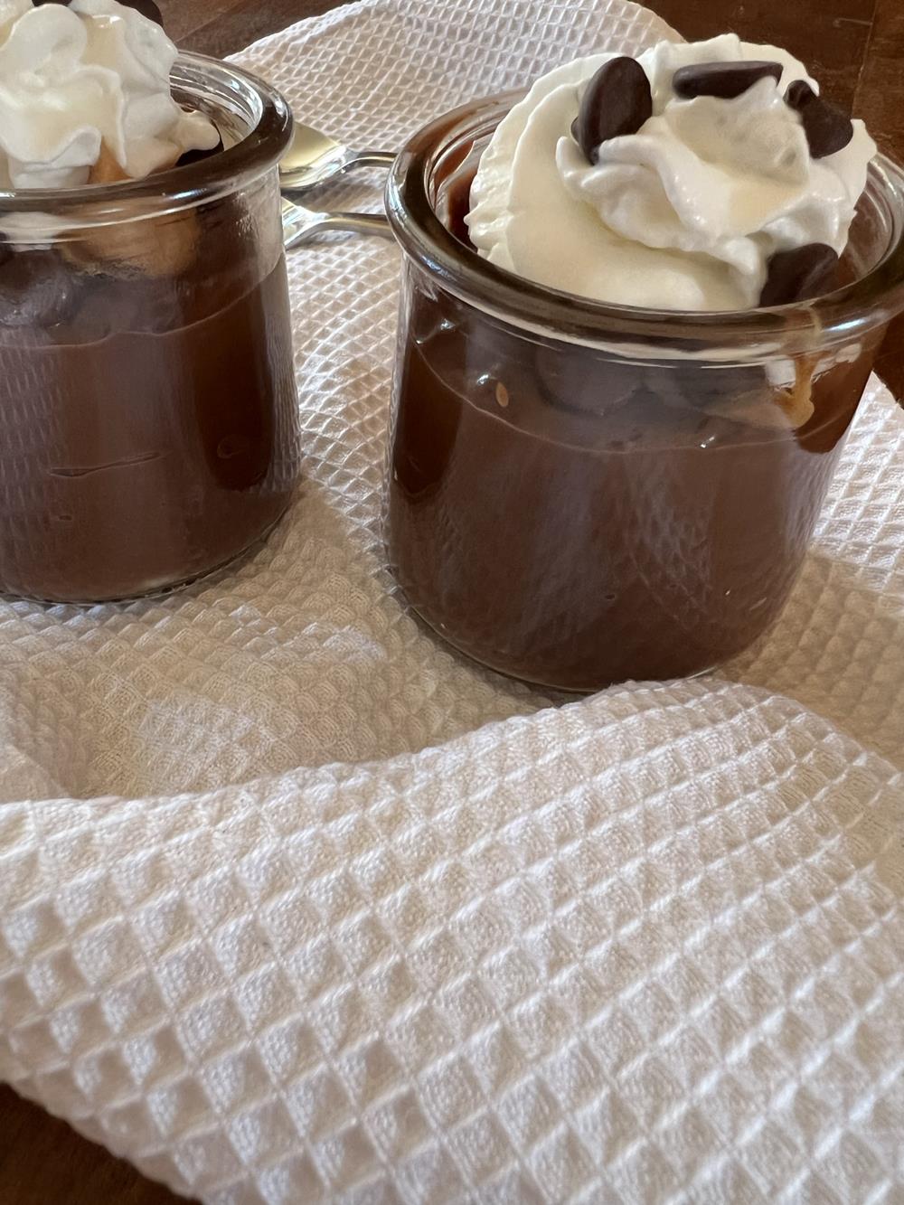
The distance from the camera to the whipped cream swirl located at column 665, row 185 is 25 cm.
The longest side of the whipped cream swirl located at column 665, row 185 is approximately 6 cm.
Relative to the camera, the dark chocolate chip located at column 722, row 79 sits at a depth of 26 cm.
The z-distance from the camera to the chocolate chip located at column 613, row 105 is 26 cm.
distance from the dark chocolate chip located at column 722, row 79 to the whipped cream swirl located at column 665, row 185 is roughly 2 cm
